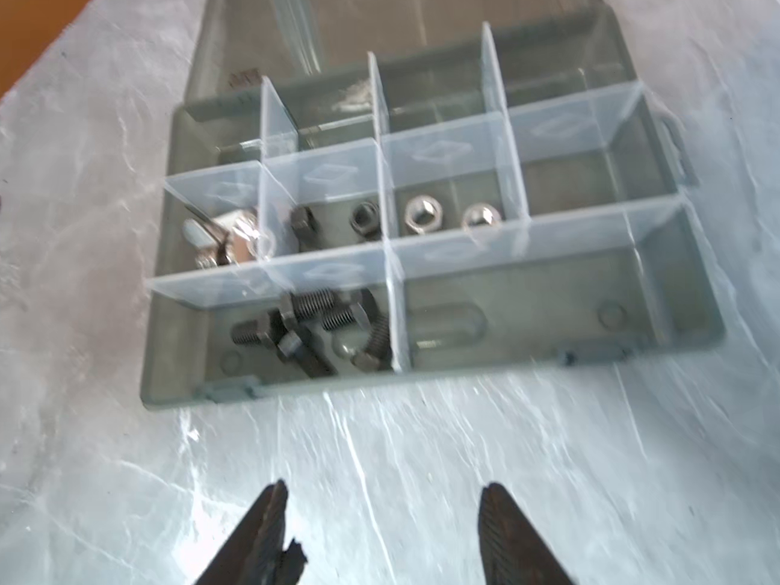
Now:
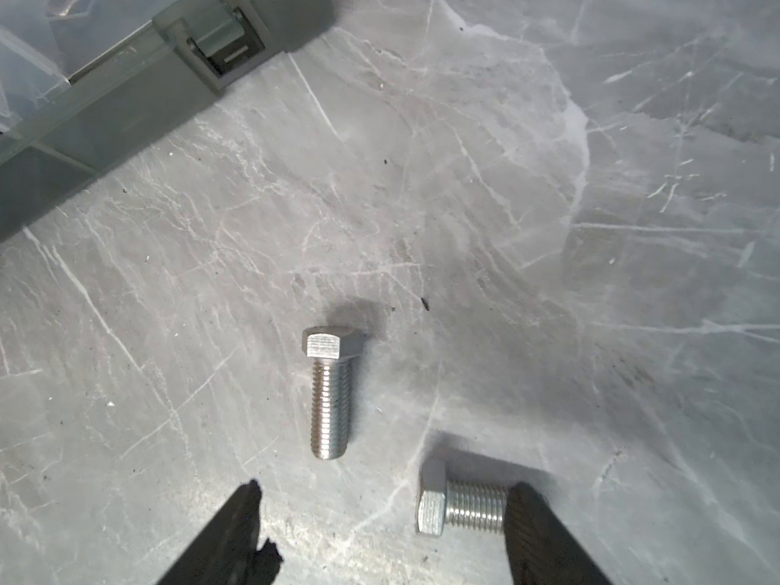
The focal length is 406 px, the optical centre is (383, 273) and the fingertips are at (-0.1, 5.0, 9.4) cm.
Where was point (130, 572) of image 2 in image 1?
out of view
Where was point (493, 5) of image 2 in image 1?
out of view
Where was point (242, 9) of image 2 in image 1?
[628, 353]
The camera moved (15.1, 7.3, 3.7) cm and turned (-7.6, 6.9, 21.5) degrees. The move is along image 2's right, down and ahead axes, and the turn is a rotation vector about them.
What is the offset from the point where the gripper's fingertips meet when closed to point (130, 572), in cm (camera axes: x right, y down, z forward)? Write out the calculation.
In image 1: out of view, so can't triangulate
Depth by eye ≈ 18.9 cm
Right of the camera ≈ -11.8 cm
Down from the camera ≈ 13.1 cm
Offset = (right, down, depth) - fingertips = (-11.8, 13.1, 18.9) - (-0.1, 5.0, 9.4) = (-11.7, 8.1, 9.5) cm
Would the fingertips close on that exact spot? no
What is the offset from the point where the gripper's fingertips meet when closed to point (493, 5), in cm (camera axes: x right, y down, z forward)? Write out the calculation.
In image 1: out of view, so can't triangulate
Depth by eye ≈ 19.1 cm
Right of the camera ≈ 5.2 cm
Down from the camera ≈ -11.8 cm
Offset = (right, down, depth) - fingertips = (5.2, -11.8, 19.1) - (-0.1, 5.0, 9.4) = (5.3, -16.8, 9.7) cm
Would the fingertips close on that exact spot? no
